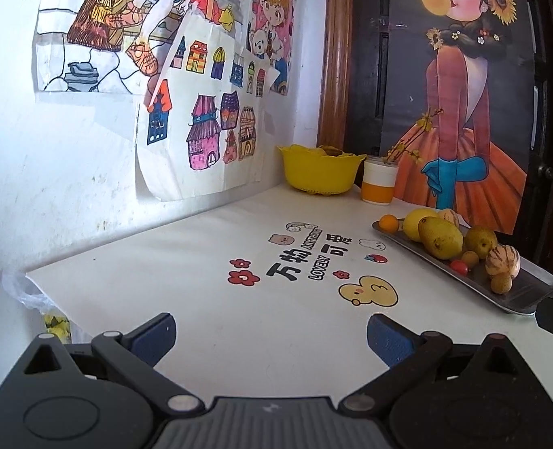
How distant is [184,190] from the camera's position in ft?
1.29

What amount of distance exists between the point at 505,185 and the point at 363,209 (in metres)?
0.71

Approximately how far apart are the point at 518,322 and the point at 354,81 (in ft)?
3.02

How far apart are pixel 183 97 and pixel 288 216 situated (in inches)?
10.18

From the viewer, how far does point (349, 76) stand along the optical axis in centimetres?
74.2

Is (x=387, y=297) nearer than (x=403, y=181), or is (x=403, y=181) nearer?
(x=387, y=297)

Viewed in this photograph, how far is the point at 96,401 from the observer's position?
4.9 centimetres

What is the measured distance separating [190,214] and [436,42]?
39.31 inches

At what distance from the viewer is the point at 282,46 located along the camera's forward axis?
626 millimetres

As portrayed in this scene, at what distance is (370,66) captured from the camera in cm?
89.8

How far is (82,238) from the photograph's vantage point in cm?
25.6

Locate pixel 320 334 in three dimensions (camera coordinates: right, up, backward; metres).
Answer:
(0.034, -0.082, -0.213)

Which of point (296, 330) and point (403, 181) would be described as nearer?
point (296, 330)

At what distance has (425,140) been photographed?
91.5cm

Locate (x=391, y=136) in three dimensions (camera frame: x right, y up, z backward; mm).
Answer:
(392, 305, -947)

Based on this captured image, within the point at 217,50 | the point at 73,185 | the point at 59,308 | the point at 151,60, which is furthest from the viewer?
the point at 217,50

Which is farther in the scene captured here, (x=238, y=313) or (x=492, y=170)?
(x=492, y=170)

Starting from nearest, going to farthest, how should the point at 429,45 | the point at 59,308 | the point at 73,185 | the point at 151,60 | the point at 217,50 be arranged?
the point at 59,308, the point at 73,185, the point at 151,60, the point at 217,50, the point at 429,45

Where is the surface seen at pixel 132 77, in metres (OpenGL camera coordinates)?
(-0.155, 0.162, -0.272)

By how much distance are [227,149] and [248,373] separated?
383mm

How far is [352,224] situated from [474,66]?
2.784 feet

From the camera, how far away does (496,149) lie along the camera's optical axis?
2.745 feet

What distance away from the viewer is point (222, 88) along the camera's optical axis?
430 millimetres
